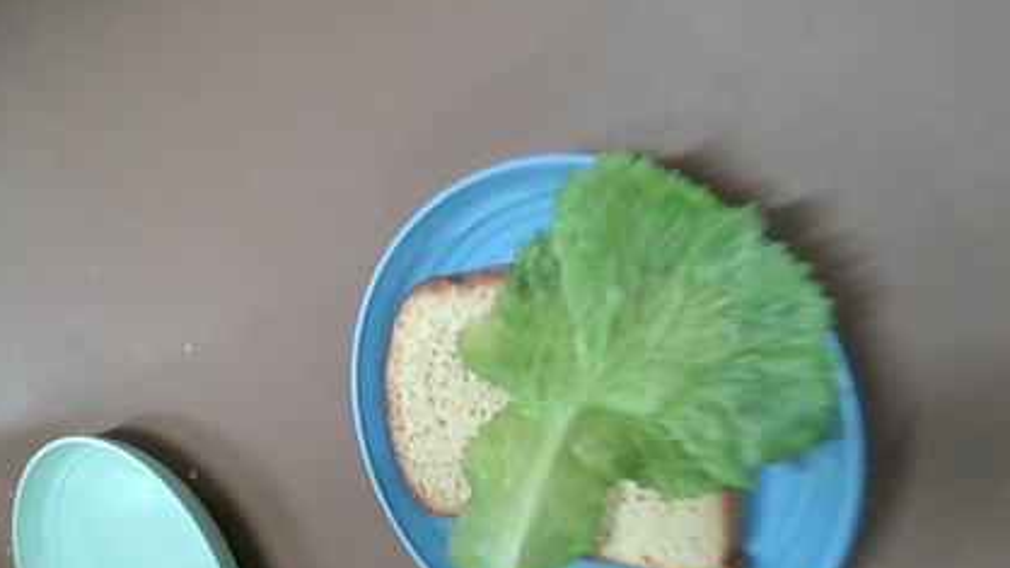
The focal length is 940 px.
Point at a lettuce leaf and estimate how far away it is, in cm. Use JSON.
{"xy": [651, 339], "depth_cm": 29.8}
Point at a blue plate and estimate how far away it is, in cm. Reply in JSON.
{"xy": [803, 508], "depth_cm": 31.2}
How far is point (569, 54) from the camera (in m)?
0.342
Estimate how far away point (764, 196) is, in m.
0.312
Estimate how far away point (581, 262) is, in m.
0.299
